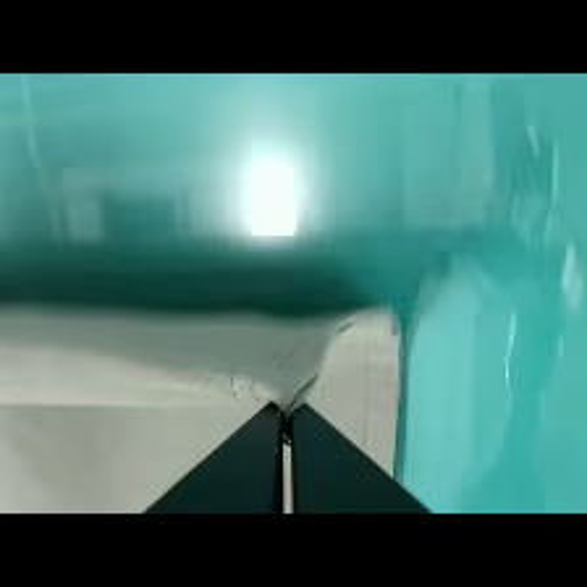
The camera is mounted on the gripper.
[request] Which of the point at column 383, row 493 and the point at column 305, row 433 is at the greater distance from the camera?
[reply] point at column 305, row 433
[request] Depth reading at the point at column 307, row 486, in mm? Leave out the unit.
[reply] 131
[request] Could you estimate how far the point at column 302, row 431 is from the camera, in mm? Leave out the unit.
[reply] 143
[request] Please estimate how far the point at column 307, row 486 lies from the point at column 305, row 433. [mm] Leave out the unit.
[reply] 15
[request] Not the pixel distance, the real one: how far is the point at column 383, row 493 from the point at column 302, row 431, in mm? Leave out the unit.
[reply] 34
